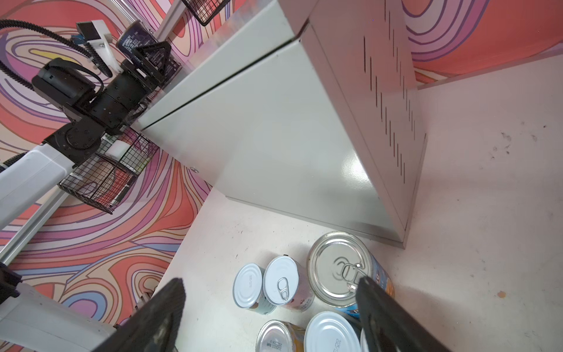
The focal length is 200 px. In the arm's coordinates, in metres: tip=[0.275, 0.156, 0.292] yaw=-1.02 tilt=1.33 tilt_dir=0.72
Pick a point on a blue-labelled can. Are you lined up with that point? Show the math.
Blue-labelled can: at (341, 260)
Spot straight below the gripper: below the picture
Gap right in the picture ≈ -0.009 m
Gap up in the picture ≈ 0.078 m
Picture right, in the arm's axes = (cos(yaw), sin(yaw)) = (cos(-1.02), sin(-1.02)) = (0.523, -0.852)
Picture up, in the arm's axes = (-sin(yaw), cos(yaw)) = (0.852, 0.523)
Move = gap right * picture right + gap up * picture up = -0.009 * (0.523, -0.852) + 0.078 * (0.852, 0.523) = (0.062, 0.048) m
Goal = tip + move = (0.275, 0.156) + (0.062, 0.048) = (0.337, 0.204) m
Distance to move = sqrt(0.062^2 + 0.048^2) = 0.078 m
Lined up (within 0.02 m)? 0.078 >= 0.02, so no
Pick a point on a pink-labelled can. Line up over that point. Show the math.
Pink-labelled can: at (288, 291)
Spot straight below the gripper: below the picture
Gap right in the picture ≈ -0.119 m
Gap up in the picture ≈ 0.078 m
Picture right, in the arm's axes = (cos(yaw), sin(yaw)) = (cos(-1.02), sin(-1.02)) = (0.523, -0.852)
Picture up, in the arm's axes = (-sin(yaw), cos(yaw)) = (0.852, 0.523)
Move = gap right * picture right + gap up * picture up = -0.119 * (0.523, -0.852) + 0.078 * (0.852, 0.523) = (0.004, 0.142) m
Goal = tip + move = (0.275, 0.156) + (0.004, 0.142) = (0.279, 0.298) m
Distance to move = sqrt(0.004^2 + 0.142^2) = 0.142 m
Lined up already (within 0.02 m)? 0.142 >= 0.02, so no
